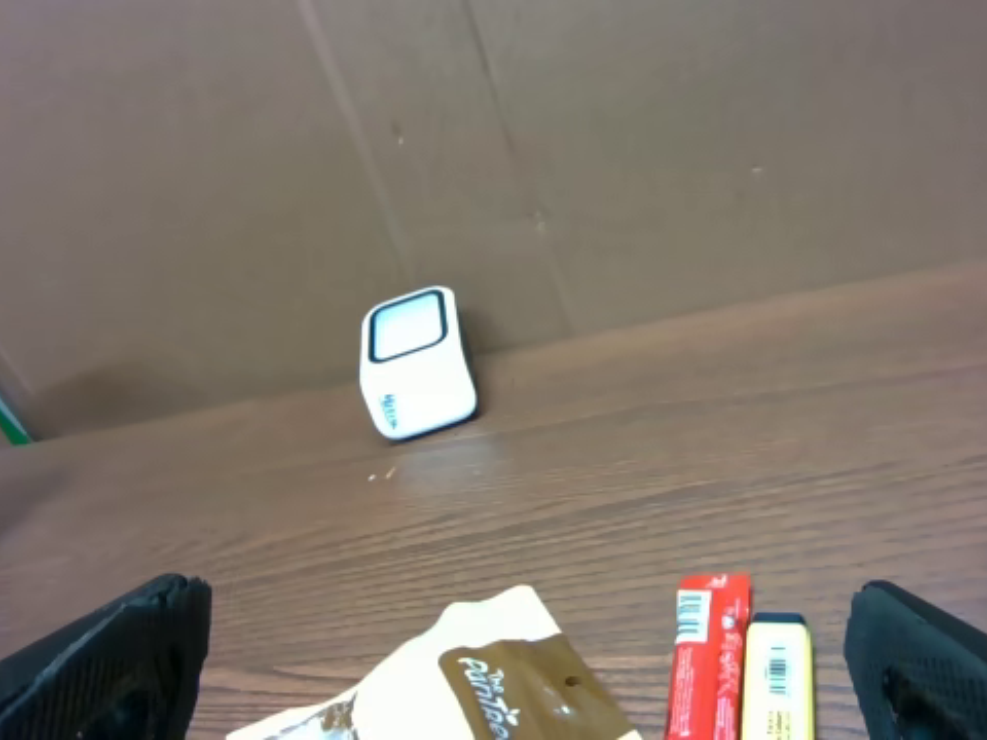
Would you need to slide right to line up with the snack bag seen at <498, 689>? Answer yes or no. No
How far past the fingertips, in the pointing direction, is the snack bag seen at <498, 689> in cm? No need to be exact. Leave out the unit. 13
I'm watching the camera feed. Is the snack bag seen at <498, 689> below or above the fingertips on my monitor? Below
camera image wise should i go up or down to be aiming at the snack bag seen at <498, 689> down
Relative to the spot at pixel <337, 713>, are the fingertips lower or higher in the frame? Higher
